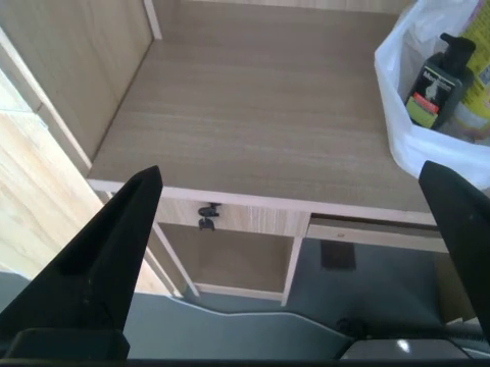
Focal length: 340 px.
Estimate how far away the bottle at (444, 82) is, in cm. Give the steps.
True size ≈ 6.3 cm
Endpoints: (420, 70), (465, 93)
Size in pixels = √((465 - 420)² + (93 - 70)²) = 51 px
Depth = focal length × true size / size in pixels = 340 × 6.3 / 51 = 42.0 cm
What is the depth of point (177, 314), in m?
1.009
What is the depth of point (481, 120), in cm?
45.6
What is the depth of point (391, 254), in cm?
111.8
